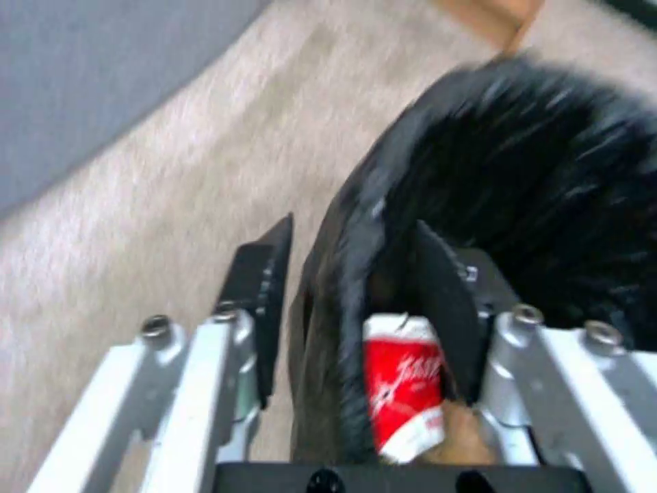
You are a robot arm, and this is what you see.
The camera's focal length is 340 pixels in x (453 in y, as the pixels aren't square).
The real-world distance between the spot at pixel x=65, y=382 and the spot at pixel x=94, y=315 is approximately 54mm.
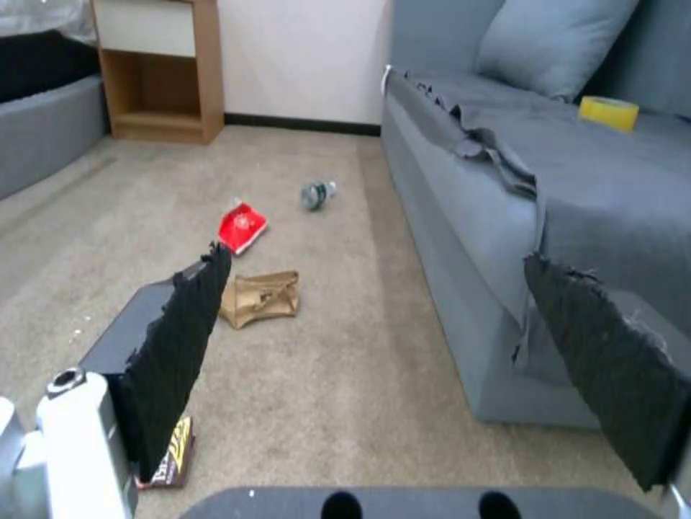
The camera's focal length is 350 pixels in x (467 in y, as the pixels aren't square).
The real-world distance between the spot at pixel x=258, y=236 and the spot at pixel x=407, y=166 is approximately 476mm.
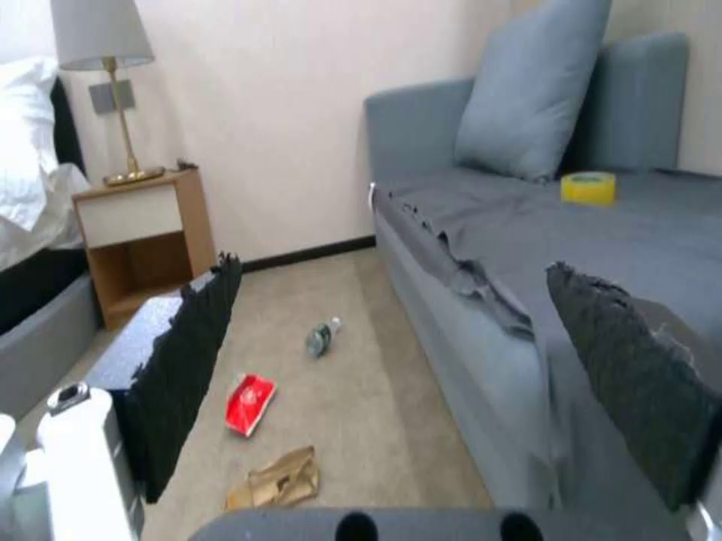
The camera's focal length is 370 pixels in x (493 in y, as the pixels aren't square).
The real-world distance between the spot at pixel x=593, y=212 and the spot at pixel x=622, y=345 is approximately 868mm.
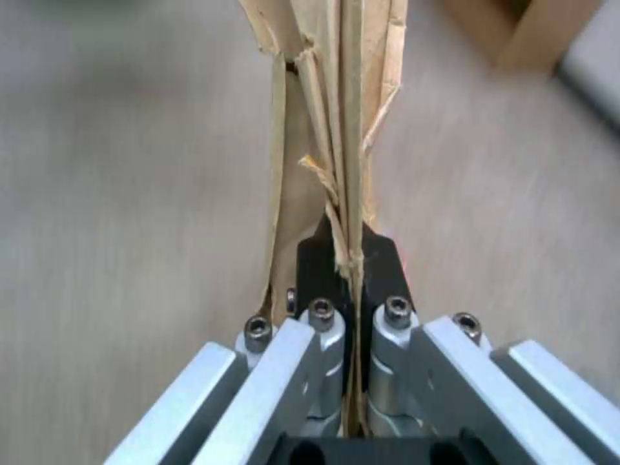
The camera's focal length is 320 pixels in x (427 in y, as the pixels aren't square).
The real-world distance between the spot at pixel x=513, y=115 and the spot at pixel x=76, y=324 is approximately 683mm.
